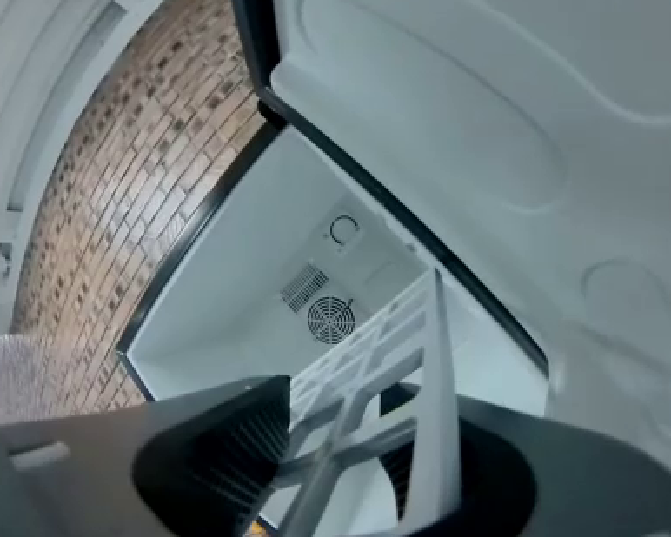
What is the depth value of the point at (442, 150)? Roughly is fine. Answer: Estimated at 10 centimetres.
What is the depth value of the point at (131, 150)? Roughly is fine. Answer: Estimated at 72 centimetres.
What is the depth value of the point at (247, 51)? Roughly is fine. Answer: Estimated at 13 centimetres.
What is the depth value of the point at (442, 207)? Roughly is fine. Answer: Estimated at 12 centimetres.
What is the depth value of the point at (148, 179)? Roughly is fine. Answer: Estimated at 70 centimetres.
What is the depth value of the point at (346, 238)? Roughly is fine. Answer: Estimated at 42 centimetres.
